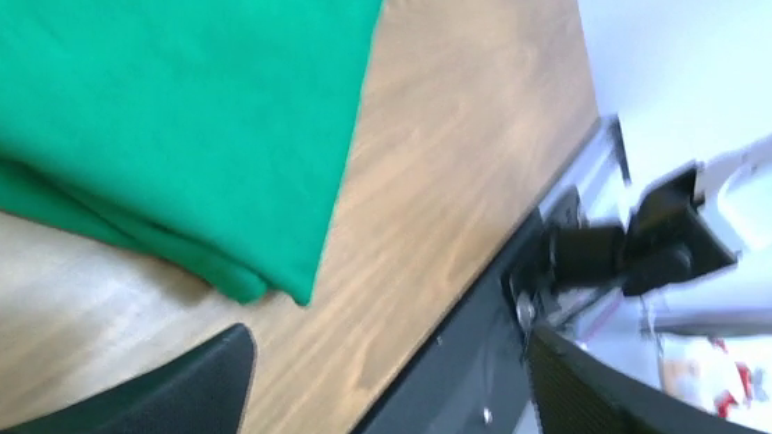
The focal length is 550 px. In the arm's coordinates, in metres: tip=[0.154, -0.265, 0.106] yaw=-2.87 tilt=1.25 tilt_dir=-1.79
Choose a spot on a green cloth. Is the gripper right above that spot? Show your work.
Green cloth: at (163, 77)
Where the gripper would land: (185, 336)
Gap right in the picture ≈ -0.022 m
Gap up in the picture ≈ 0.090 m
Picture right, in the arm's axes = (cos(yaw), sin(yaw)) = (cos(-2.87), sin(-2.87)) = (-0.963, -0.268)
Picture up, in the arm's axes = (-sin(yaw), cos(yaw)) = (0.268, -0.963)
Move = gap right × picture right + gap up × picture up = -0.022 × (-0.963, -0.268) + 0.090 × (0.268, -0.963) = (0.045, -0.081) m
New position = tip + move = (0.154, -0.265) + (0.045, -0.081) = (0.199, -0.346) m
Distance to move = √(0.045² + (-0.081)²) = 0.093 m
Lined up (within 0.02 m)? 0.093 ≥ 0.02, so no
